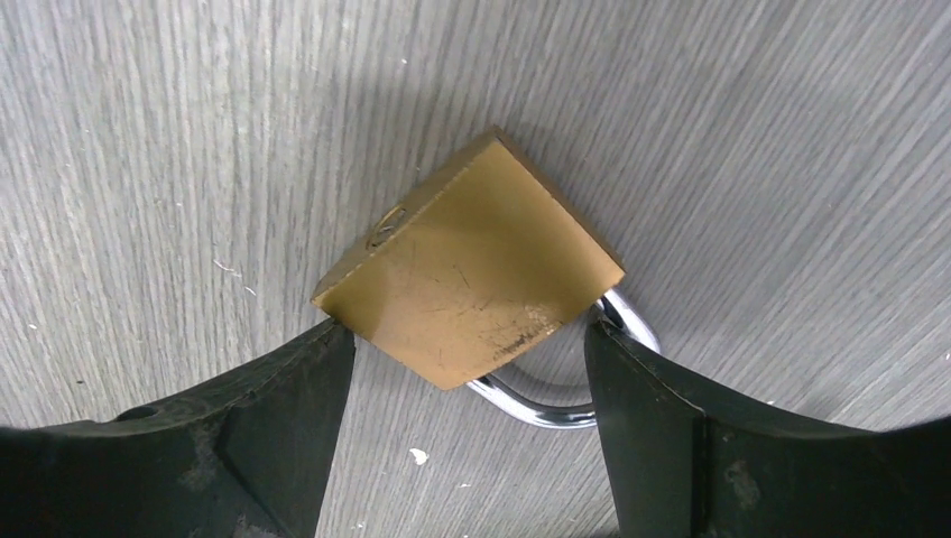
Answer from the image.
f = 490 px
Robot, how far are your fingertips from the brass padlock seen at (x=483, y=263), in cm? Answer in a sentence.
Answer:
The gap between the jaw tips and the brass padlock seen at (x=483, y=263) is about 4.1 cm.
